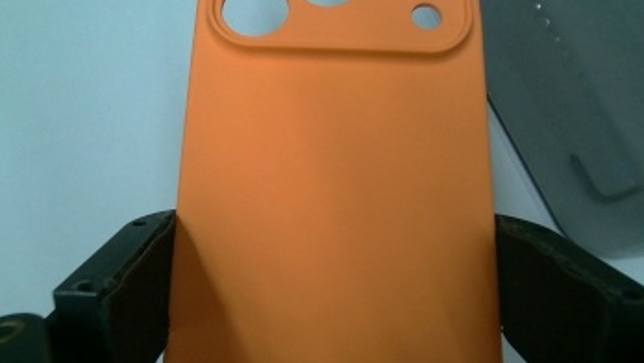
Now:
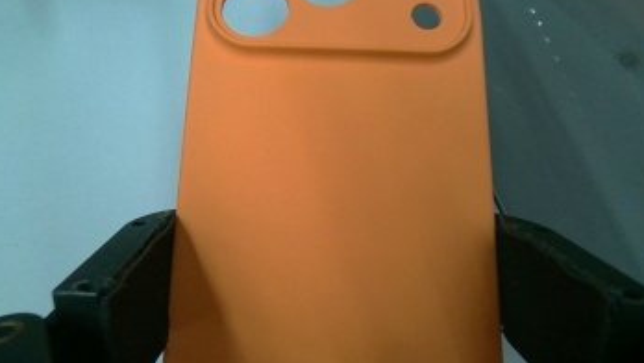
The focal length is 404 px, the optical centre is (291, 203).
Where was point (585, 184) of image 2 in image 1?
[575, 77]
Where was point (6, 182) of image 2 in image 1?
[8, 99]
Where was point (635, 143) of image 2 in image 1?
[625, 37]
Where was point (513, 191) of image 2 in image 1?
[504, 86]
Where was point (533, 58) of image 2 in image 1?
out of view
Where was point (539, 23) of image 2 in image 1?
out of view
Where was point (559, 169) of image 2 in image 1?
[549, 64]
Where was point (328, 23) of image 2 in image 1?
moved
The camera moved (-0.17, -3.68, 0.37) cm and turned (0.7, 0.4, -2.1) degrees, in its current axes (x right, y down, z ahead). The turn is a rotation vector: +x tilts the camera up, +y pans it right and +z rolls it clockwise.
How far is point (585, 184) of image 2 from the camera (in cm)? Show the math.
Match in image 1: (575, 77)
Lens distortion: small
Corrected for the turn = (575, 77) rotated by (-0.7, -0.4, 2.1) degrees = (574, 93)
Disparity in y = 93 − 184 = -91 px
Pixels from centre = 93 − 203 = -110 px
Depth = (focal length × move down − pixels from centre × move ahead) ÷ disparity = (404 × (-3.68) − (-110) × 0.37) ÷ (-91) = (-1486.72 − (-40.7)) ÷ (-91) = -1446.02 ÷ (-91) = 15.9 cm
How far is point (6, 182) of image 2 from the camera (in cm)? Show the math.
Match in image 1: (8, 99)
Lens distortion: small
Corrected for the turn = (8, 99) rotated by (-0.7, -0.4, 2.1) degrees = (9, 93)
Disparity in y = 93 − 182 = -89 px
Pixels from centre = 93 − 203 = -110 px
Depth = (focal length × move down − pixels from centre × move ahead) ÷ disparity = (404 × (-3.68) − (-110) × 0.37) ÷ (-89) = (-1486.72 − (-40.7)) ÷ (-89) = -1446.02 ÷ (-89) = 16.2 cm
